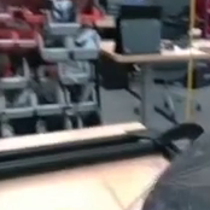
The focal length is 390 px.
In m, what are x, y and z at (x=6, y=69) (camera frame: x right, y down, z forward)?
(-0.457, -0.168, 2.142)

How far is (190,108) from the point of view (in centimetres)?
331.3

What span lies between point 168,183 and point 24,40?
208.5 centimetres

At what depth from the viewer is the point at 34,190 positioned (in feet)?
1.894

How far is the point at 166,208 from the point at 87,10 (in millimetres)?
2128

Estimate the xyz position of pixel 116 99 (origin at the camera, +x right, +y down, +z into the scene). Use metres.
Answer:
(0.115, -0.046, 3.563)

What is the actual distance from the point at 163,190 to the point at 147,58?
6.681 ft

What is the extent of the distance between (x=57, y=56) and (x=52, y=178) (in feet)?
5.142

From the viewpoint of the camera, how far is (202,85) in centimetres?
374.4

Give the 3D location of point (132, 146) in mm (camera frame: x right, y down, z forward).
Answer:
(47, 70, 672)

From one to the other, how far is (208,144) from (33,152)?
567 millimetres

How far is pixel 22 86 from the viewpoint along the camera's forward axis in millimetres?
2141

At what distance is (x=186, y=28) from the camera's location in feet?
8.545

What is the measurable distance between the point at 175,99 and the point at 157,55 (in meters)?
1.354

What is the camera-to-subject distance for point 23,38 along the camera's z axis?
2165mm

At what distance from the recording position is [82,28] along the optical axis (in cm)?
217.3

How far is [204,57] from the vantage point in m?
2.233

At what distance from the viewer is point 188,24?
260.5cm
